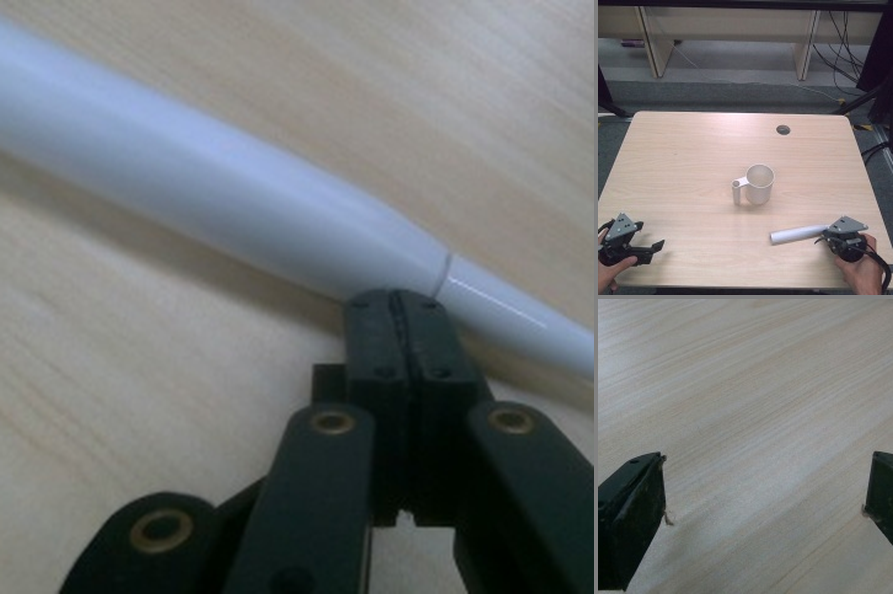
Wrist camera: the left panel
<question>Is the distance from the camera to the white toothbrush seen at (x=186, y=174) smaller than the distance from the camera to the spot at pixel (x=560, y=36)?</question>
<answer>Yes</answer>
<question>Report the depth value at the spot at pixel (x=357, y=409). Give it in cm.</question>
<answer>7.3 centimeters</answer>
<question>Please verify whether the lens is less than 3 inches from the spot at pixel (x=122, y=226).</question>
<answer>No</answer>
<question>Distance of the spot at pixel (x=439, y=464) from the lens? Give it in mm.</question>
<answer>76 millimeters</answer>
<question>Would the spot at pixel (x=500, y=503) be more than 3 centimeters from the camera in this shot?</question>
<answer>Yes</answer>
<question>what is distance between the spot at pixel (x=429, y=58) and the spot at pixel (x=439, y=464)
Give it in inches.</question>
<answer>5.0 inches</answer>
